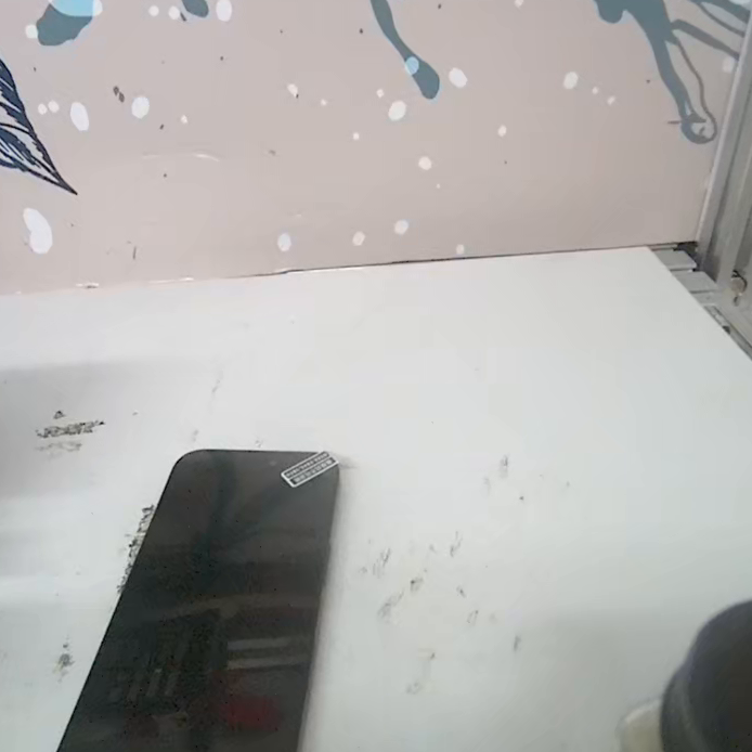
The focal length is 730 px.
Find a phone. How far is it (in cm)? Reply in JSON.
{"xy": [180, 744], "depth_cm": 21.6}
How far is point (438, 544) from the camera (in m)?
0.279
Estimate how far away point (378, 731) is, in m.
0.222
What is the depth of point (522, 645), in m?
0.243
